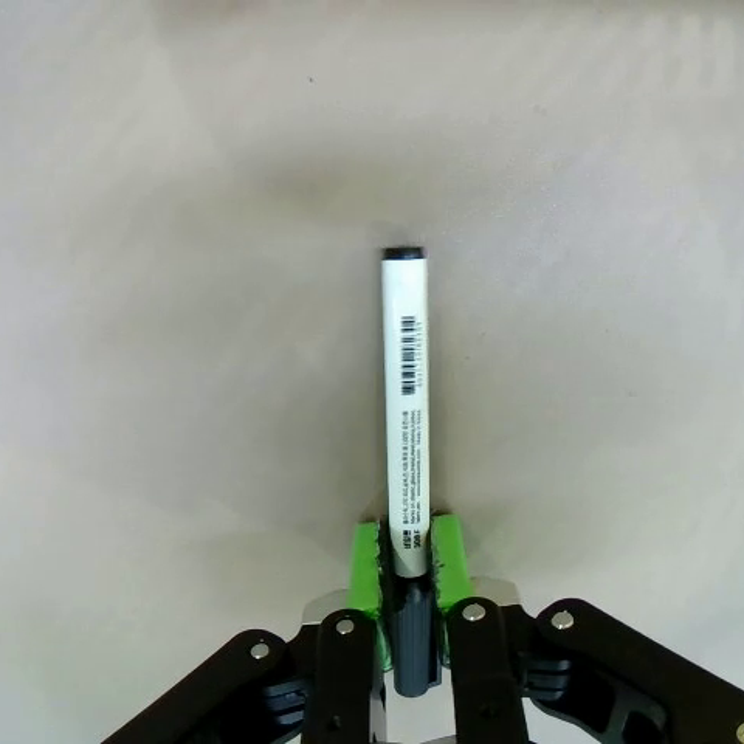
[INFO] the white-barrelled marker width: 0.4 inches.
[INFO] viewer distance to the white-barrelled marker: 5.1 inches.
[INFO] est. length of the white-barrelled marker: 3.3 inches.
